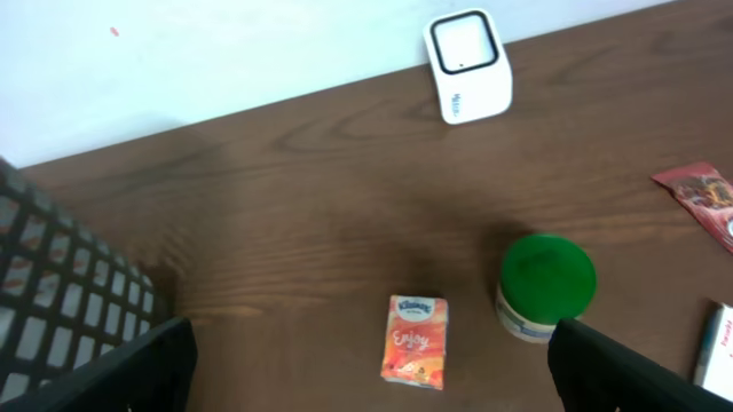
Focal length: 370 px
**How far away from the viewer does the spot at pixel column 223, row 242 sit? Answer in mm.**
~465 mm

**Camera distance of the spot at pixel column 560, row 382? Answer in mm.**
~90 mm

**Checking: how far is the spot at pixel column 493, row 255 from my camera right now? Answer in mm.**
~380 mm

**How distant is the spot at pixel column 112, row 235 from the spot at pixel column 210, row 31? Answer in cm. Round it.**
~31 cm

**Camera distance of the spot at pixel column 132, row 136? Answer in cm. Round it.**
~63 cm

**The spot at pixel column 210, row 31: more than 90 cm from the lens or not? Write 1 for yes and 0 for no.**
0

